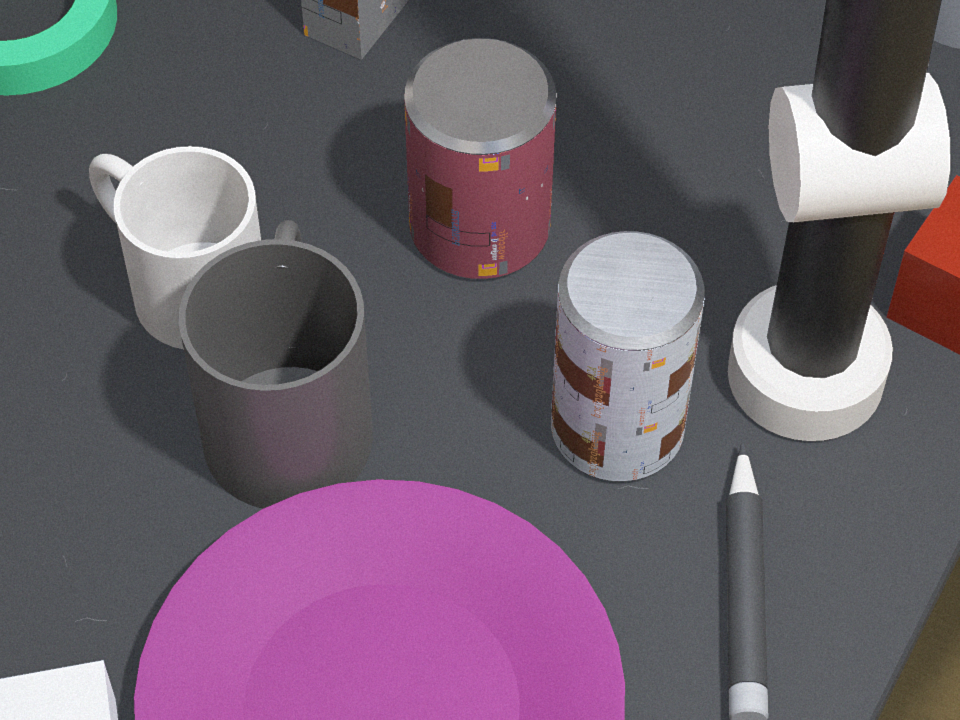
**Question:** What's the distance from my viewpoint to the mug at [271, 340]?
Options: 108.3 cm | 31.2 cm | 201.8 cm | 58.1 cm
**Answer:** 108.3 cm

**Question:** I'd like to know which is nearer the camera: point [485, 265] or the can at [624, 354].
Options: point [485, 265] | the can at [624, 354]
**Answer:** the can at [624, 354]

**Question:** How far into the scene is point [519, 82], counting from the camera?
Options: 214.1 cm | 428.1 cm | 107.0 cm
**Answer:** 107.0 cm

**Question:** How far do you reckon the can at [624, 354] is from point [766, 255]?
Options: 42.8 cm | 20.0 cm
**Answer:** 20.0 cm

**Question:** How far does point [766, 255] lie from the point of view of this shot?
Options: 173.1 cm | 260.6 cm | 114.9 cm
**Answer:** 114.9 cm

